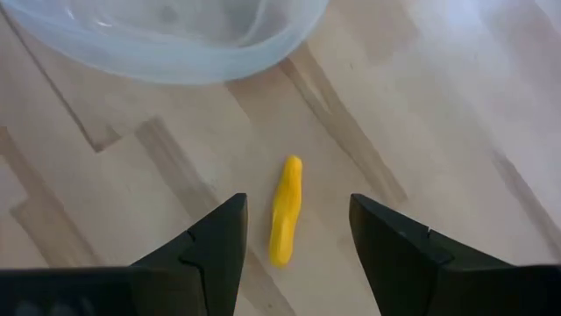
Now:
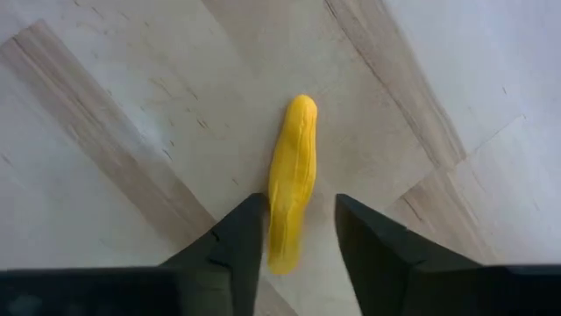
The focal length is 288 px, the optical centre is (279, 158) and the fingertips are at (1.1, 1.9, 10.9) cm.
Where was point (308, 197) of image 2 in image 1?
[296, 217]
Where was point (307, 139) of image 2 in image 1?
[295, 181]
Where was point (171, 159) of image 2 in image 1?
[216, 192]
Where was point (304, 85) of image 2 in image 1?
[295, 150]
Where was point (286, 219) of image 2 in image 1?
[281, 230]
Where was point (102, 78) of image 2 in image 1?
[185, 146]
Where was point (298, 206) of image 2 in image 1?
[290, 222]
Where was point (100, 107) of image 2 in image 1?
[181, 162]
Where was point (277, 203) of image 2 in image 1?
[276, 221]
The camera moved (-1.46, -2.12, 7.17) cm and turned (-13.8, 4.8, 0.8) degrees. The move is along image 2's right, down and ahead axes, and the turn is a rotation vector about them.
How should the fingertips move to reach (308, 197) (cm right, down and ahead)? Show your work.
Same point in image 1: (296, 217)
Lens distortion: small
Corrected for the turn = (296, 217) rotated by (13.8, -4.8, -0.8) degrees = (272, 147)
Disparity in y = 147 - 197 = -50 px
Pixels from centre = 147 - 158 = -11 px
Depth = (focal length * move down - pixels from centre * move ahead) / disparity = (288 * (-2.12) - (-11) * 7.17) / (-50) = (-610.56 - (-78.87)) / (-50) = -531.69 / (-50) = 10.6 cm
Right of the camera = (x - centre x) * depth / focal length = (308 - 279) * 10.6 / 288 = 1.1 cm
Down from the camera = (y - centre y) * depth / focal length = (197 - 158) * 10.6 / 288 = 1.4 cm
From the fingertips = (right, down, depth) - fingertips = (1.1, 1.4, 10.6) - (1.1, 1.9, 10.9) = (0.0, -0.5, -0.3) cm
Between the fingers? yes
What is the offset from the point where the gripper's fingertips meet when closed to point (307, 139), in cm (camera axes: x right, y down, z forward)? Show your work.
Same point in image 1: (295, 181)
Lens distortion: small
Corrected for the turn = (295, 181) rotated by (13.8, -4.8, -0.8) degrees = (271, 111)
Disparity in x = 271 - 307 = -36 px
Pixels from centre = 271 - 279 = -8 px
Depth = (focal length * move right - pixels from centre * move ahead) / disparity = (288 * (-1.46) - (-8) * 7.17) / (-36) = (-420.48 - (-57.36)) / (-36) = -363.12 / (-36) = 10.1 cm
Right of the camera = (x - centre x) * depth / focal length = (307 - 279) * 10.1 / 288 = 1.0 cm
Down from the camera = (y - centre y) * depth / focal length = (139 - 158) * 10.1 / 288 = -0.7 cm
From the fingertips = (right, down, depth) - fingertips = (1.0, -0.7, 10.1) - (1.1, 1.9, 10.9) = (-0.1, -2.6, -0.8) cm
Between the fingers? no
